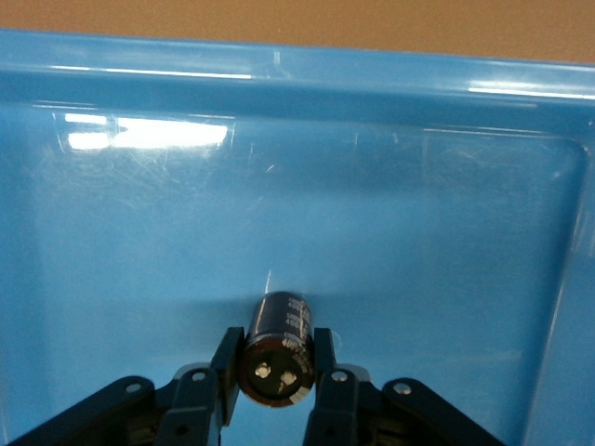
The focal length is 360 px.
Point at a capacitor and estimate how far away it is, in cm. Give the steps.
Location: (275, 371)
Edges: (244, 349), (312, 349)
Size in the image = 312 - 244 = 68 px
Actual size ≈ 2.7 cm
Depth = focal length × actual size / size in the image = 360 × 2.7 / 68 = 14.3 cm
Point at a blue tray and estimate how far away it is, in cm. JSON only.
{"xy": [412, 190], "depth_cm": 16.7}
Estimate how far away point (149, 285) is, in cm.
17.7
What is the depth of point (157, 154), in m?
0.163
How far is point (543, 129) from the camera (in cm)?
15.7
